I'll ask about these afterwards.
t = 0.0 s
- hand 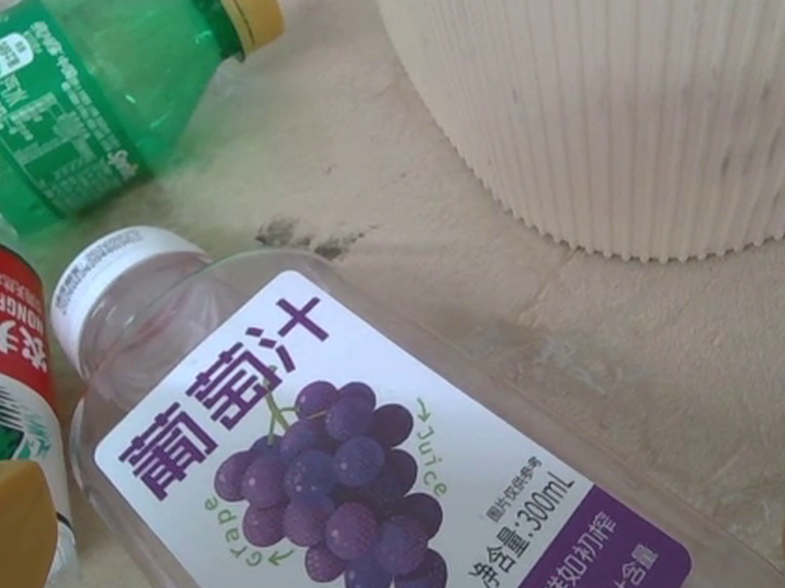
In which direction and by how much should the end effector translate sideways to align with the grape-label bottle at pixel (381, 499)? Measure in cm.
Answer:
0.6 cm left
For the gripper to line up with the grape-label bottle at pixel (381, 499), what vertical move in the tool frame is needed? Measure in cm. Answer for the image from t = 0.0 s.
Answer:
2.0 cm down
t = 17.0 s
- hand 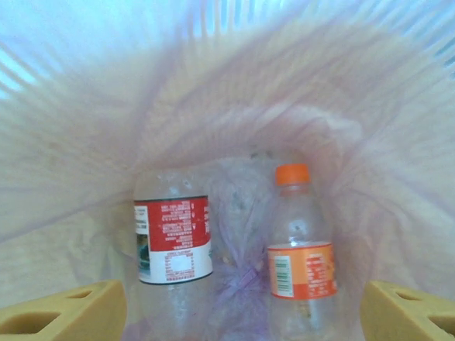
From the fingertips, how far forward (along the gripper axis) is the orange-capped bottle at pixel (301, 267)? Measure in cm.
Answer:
Around 12.2 cm
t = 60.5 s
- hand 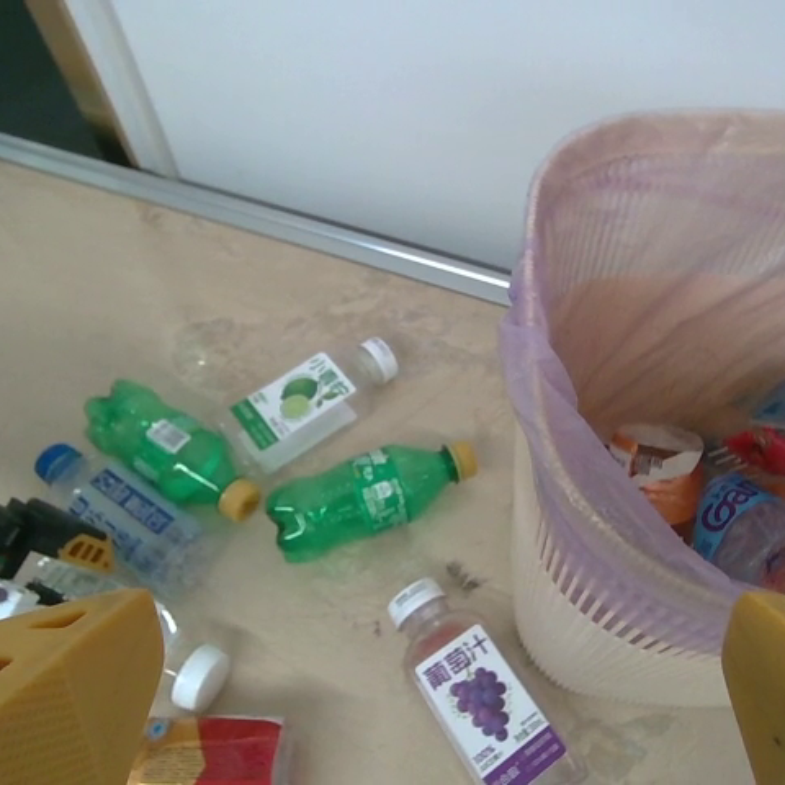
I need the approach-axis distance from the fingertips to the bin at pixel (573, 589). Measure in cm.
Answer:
Around 13.3 cm
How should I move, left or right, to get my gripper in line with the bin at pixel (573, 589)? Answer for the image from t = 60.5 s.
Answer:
Right
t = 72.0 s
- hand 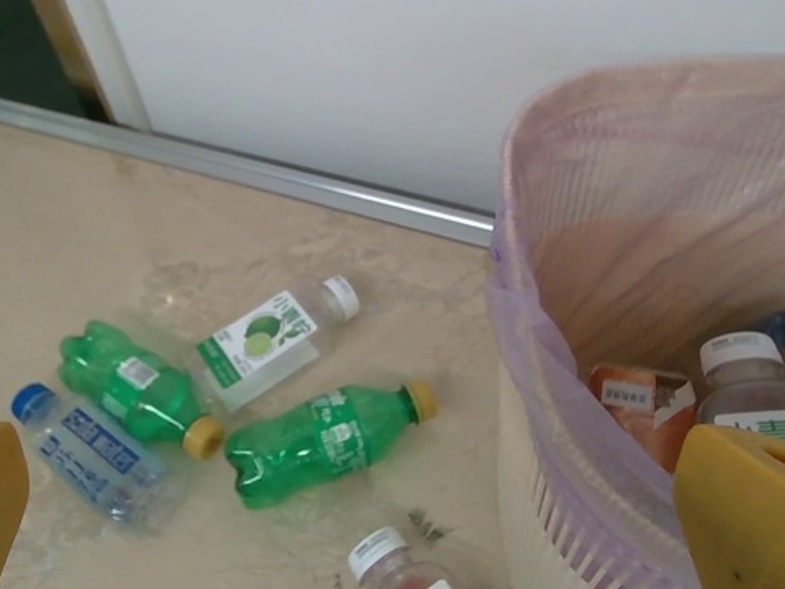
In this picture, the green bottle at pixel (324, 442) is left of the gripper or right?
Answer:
Left
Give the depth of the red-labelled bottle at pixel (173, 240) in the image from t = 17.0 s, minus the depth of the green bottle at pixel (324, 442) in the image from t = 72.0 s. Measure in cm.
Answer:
-22.7 cm
